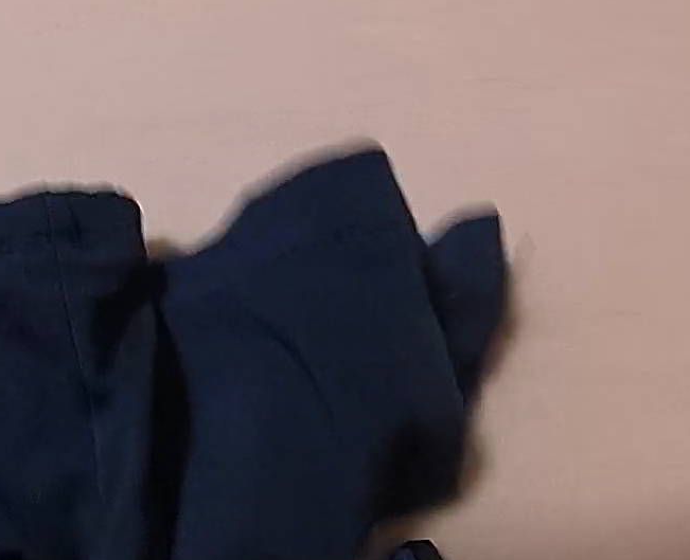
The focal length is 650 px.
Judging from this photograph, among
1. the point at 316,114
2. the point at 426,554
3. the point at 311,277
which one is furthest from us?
the point at 316,114

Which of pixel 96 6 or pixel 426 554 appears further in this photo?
pixel 96 6

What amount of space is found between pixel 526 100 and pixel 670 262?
5.8 centimetres

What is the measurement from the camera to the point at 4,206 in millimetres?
135

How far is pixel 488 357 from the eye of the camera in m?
0.14

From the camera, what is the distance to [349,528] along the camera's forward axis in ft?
0.38

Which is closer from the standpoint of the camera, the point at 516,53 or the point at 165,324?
the point at 165,324

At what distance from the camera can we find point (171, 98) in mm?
179

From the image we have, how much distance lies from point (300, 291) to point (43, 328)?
0.06 metres

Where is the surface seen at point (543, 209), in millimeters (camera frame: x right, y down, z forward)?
(50, -19, 156)

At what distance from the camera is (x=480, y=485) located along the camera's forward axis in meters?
0.13

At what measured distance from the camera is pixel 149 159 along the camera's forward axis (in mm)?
169

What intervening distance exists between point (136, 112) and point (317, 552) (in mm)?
131

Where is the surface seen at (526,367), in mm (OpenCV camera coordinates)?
(40, 18, 138)

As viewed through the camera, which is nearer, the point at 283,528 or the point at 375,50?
the point at 283,528

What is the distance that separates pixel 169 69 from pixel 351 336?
0.355 feet

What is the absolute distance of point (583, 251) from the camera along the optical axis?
0.15m

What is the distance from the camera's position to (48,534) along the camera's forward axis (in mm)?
113

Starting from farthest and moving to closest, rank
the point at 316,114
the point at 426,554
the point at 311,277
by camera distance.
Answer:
the point at 316,114 → the point at 311,277 → the point at 426,554

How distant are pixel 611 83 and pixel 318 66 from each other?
86 millimetres

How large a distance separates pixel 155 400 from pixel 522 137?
114mm

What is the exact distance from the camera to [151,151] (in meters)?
0.17

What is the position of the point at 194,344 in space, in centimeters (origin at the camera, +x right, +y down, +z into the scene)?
(-3.1, 1.3, 13.3)
